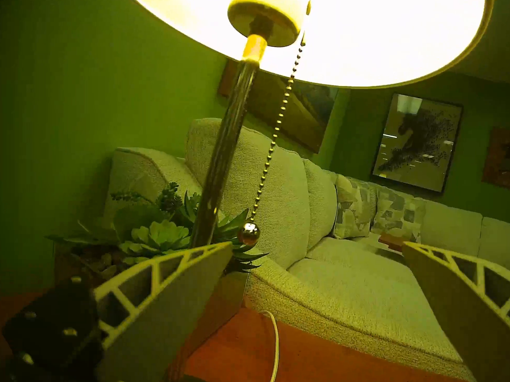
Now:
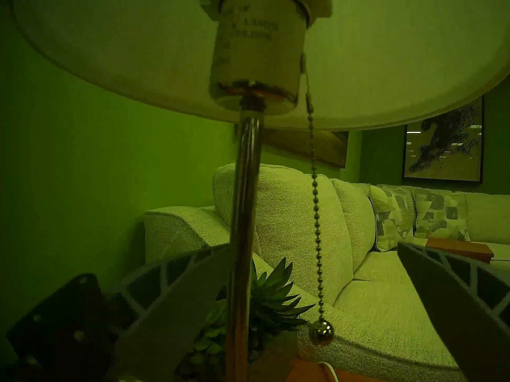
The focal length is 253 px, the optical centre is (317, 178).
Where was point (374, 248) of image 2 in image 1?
[331, 234]
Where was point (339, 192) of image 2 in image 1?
[308, 172]
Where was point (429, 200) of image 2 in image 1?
[391, 199]
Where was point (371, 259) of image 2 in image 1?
[326, 242]
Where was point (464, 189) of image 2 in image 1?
[425, 197]
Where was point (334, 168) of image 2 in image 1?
[307, 151]
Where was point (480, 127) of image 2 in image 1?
[452, 144]
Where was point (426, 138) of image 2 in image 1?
[400, 142]
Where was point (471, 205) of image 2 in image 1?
[428, 213]
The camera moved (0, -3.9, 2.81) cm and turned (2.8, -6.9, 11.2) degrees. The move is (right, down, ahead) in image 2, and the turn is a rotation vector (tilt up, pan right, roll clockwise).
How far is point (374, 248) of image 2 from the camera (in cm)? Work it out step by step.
In image 1: (331, 234)
Lens distortion: small
With the camera's turn undone = (331, 234) rotated by (-2.8, 6.9, -11.2) degrees = (374, 241)
Disparity in y = 241 − 248 = -7 px, too small to triangulate
Depth ≈ 165.3 cm
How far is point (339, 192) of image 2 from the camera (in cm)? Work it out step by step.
In image 1: (308, 172)
Lens distortion: small
With the camera's turn undone = (308, 172) rotated by (-2.8, 6.9, -11.2) degrees = (339, 183)
Disparity in y = 183 − 192 = -9 px, too small to triangulate
Depth ≈ 129.0 cm
